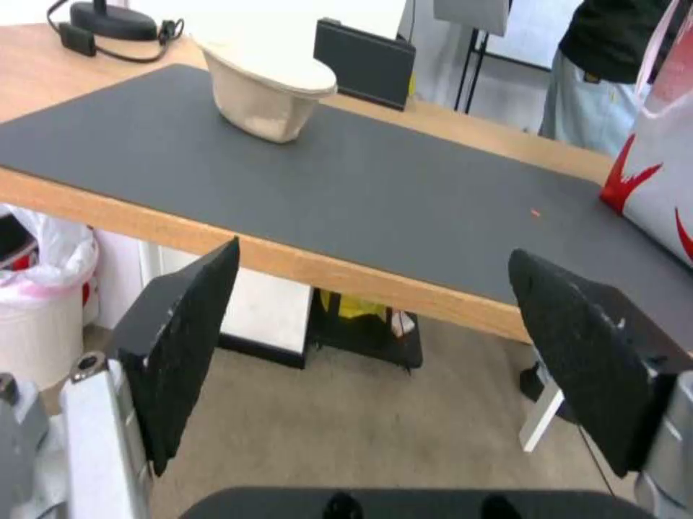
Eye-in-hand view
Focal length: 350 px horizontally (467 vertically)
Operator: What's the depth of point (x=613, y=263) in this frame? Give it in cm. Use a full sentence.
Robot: From where the picture was taken, point (x=613, y=263) is about 39.0 cm away.
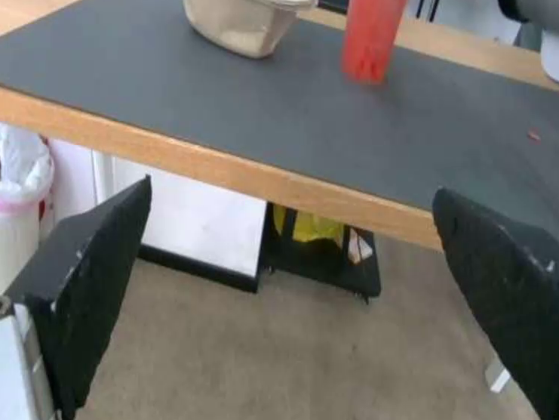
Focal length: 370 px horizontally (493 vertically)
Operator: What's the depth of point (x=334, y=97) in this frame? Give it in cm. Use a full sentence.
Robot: From where the picture was taken, point (x=334, y=97) is about 40.2 cm away.
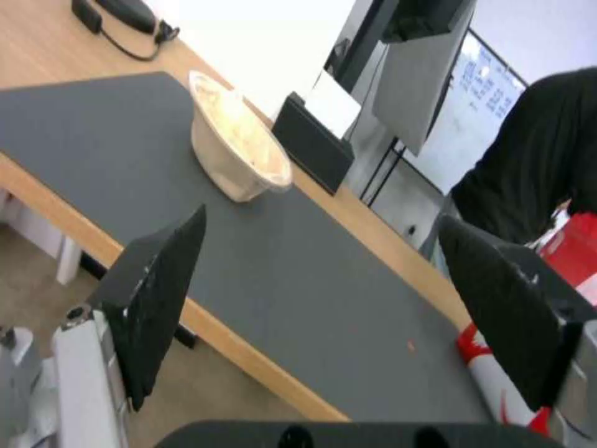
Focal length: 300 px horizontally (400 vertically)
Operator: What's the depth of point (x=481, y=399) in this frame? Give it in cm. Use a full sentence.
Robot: From where the picture was taken, point (x=481, y=399) is about 52.3 cm away.
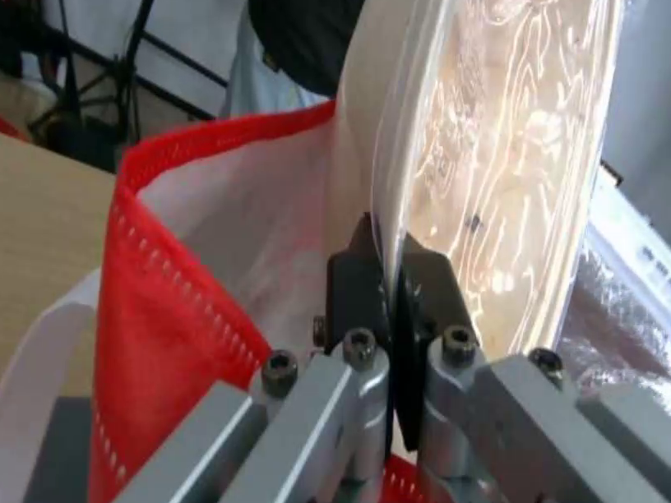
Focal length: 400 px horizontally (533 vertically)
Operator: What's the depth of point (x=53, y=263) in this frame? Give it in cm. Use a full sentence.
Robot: From where the picture was taken, point (x=53, y=263) is about 36.8 cm away.
